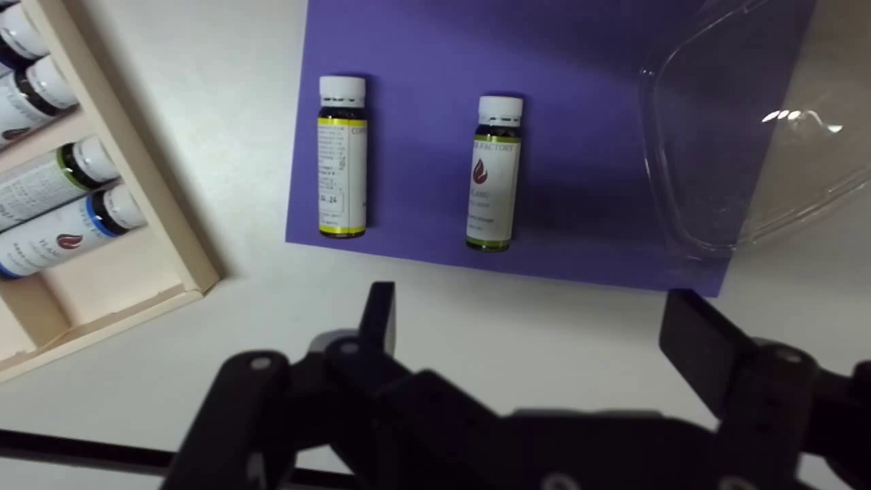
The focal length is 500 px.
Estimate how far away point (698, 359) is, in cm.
13.9
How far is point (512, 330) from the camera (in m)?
0.30
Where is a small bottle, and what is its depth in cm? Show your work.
Position in the image: (343, 89)
Edges: (342, 76), (342, 237)
Size in the image = 237 − 76 = 161 px
Real size ≈ 7.8 cm
Depth = focal length × real size / size in the image = 500 × 7.8 / 161 = 24.2 cm
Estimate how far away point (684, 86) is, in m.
0.27
